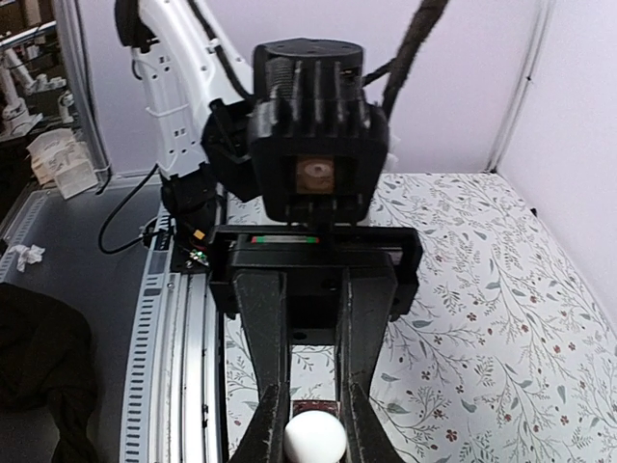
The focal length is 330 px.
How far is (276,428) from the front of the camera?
0.07 metres

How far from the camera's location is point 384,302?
0.12 m

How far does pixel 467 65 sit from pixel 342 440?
0.80m

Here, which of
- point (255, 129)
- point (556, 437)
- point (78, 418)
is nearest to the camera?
point (255, 129)

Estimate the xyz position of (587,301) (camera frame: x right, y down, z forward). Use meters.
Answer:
(0.561, 0.145, 0.486)

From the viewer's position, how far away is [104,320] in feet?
1.39

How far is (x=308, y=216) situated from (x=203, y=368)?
14.61 inches

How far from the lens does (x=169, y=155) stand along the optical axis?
0.41 meters

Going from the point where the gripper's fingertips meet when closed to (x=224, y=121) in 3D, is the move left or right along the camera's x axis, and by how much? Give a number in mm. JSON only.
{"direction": "left", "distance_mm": 69}

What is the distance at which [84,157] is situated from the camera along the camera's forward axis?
2.056ft

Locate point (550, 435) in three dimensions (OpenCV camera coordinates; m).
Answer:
(0.345, 0.294, 0.316)

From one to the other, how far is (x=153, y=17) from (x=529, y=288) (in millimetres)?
701

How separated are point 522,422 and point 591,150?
0.55 metres

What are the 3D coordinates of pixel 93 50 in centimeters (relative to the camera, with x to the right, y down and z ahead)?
(-42.9, -35.4, 48.6)

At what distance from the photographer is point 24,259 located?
1.520ft

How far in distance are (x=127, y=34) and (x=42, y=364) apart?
40.8cm

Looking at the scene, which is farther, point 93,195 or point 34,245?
point 93,195

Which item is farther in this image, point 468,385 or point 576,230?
point 576,230

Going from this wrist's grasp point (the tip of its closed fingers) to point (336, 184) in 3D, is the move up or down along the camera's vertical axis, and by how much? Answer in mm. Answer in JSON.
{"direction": "up", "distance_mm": 65}

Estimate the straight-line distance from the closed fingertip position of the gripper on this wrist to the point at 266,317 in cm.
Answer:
3.7

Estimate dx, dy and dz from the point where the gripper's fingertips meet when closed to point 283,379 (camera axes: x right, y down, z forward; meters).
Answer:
(-0.011, 0.002, 0.016)

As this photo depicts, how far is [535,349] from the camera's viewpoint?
42.2 cm

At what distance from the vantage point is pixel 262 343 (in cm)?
11.5

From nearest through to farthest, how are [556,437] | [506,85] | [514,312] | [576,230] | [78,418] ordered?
[78,418], [556,437], [514,312], [576,230], [506,85]

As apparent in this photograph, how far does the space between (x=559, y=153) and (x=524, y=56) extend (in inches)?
10.25

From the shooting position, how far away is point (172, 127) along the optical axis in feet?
1.29

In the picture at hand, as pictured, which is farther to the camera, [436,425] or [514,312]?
[514,312]
